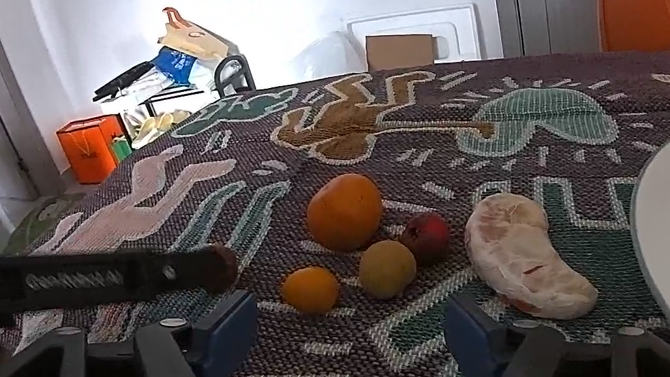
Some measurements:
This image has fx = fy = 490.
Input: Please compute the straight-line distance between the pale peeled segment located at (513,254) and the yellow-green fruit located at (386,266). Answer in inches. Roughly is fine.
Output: 2 inches
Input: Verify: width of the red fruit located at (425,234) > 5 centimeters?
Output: no
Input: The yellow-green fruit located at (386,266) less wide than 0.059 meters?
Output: yes
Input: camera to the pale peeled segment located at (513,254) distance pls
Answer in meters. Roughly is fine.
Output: 0.20 meters
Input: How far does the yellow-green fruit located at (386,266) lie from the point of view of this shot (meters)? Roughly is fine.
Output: 0.22 meters
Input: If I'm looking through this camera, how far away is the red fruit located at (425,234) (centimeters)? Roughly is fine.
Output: 23 centimeters
